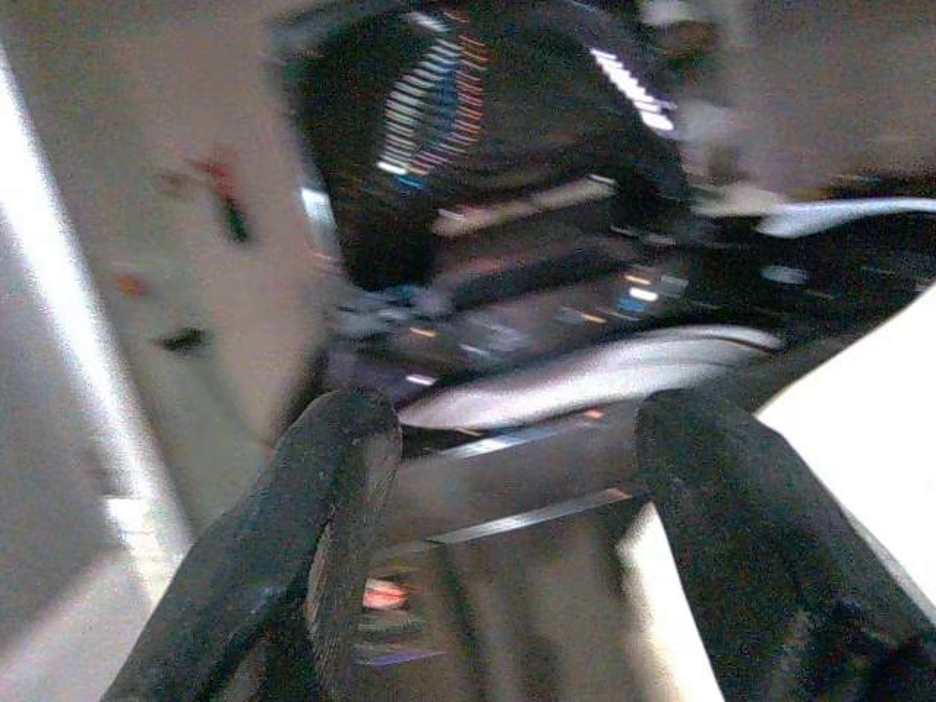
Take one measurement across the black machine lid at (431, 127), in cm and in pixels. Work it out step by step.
Actual size ≈ 39.5 cm
Opposite edges: (308, 162), (649, 67)
Size in pixels = sqrt((649 - 308)^2 + (162 - 67)^2) = 354 px
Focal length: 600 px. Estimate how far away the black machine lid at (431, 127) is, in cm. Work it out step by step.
Depth = focal length * actual size / size in pixels = 600 * 39.5 / 354 = 66.9 cm
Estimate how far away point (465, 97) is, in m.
0.636
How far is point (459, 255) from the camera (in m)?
0.699
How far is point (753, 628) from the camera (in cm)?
6.9
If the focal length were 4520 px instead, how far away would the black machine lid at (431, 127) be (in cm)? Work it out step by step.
Depth = focal length * actual size / size in pixels = 4520 * 39.5 / 354 = 504.4 cm
